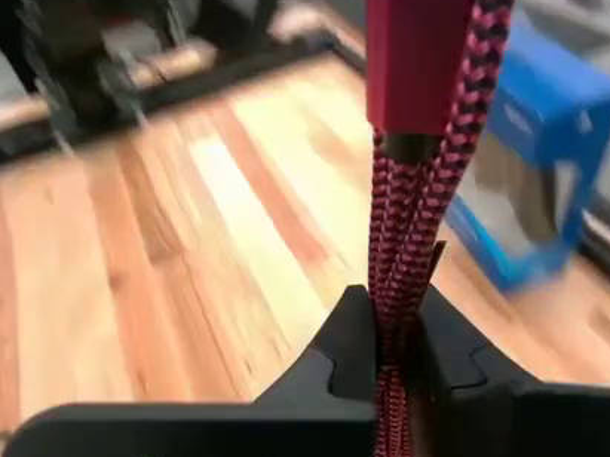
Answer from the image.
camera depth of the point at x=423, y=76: 72 mm
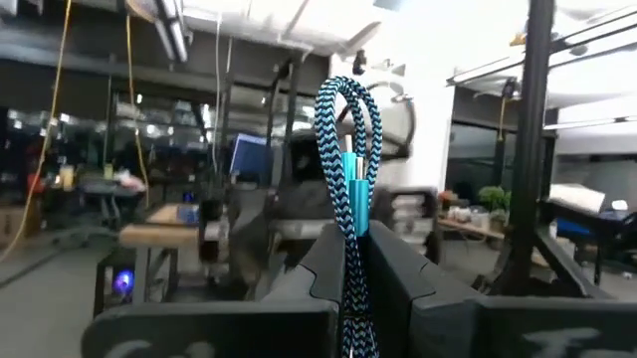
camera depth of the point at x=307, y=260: 77 mm
